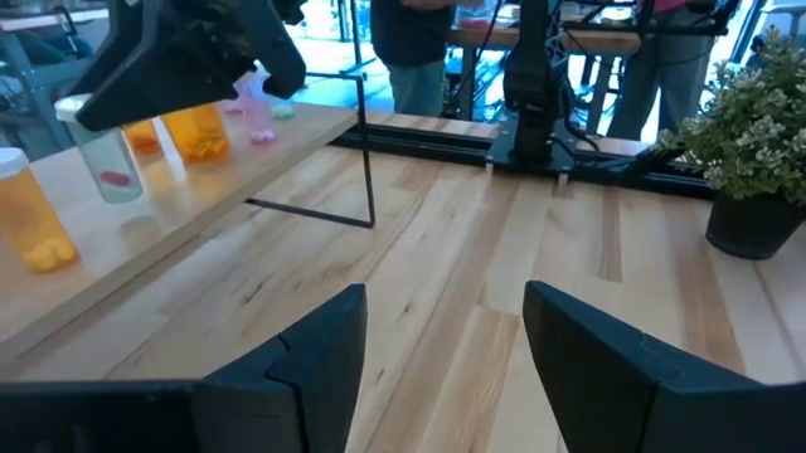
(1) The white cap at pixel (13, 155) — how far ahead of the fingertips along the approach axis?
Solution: 0.094 m
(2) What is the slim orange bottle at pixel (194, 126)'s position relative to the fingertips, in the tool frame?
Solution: left: 0.168 m; up: 0.026 m; forward: 0.210 m
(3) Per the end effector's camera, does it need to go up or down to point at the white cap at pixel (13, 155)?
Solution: up
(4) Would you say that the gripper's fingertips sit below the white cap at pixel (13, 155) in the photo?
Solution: yes
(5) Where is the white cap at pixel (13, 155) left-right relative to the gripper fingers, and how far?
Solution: left: 0.196 m
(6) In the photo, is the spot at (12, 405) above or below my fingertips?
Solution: below
